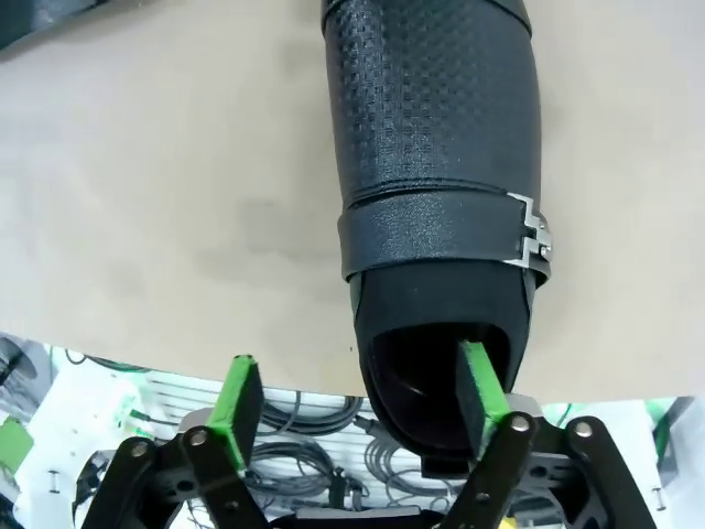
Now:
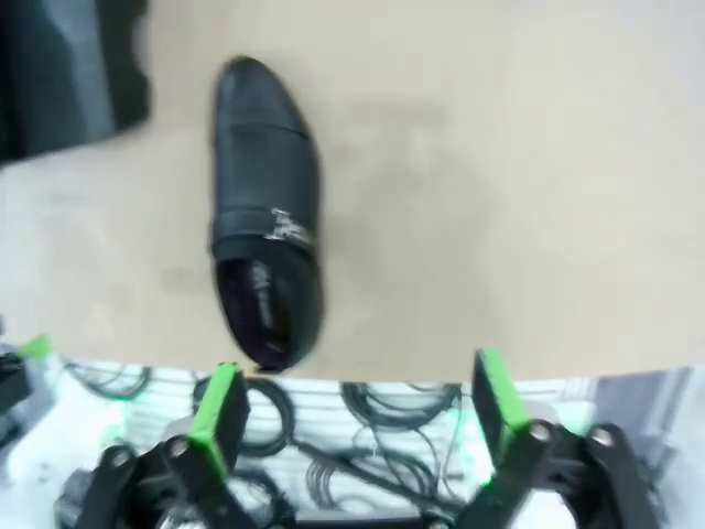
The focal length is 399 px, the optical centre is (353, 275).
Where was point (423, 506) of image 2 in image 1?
hidden
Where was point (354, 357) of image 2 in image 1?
hidden
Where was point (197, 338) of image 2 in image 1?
[261, 348]
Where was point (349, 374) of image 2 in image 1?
hidden
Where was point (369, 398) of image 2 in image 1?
hidden
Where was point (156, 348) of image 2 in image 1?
[191, 355]
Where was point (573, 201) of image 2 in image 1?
out of view
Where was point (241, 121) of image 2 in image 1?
out of view
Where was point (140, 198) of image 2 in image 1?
[149, 123]
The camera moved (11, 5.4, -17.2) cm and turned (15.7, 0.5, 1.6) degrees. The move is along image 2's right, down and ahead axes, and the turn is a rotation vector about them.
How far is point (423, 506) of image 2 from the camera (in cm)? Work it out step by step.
Same point in image 1: hidden, so can't triangulate
Depth ≈ 62.2 cm
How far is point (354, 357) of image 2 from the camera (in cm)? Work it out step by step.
Same point in image 1: hidden, so can't triangulate
Depth ≈ 40.6 cm
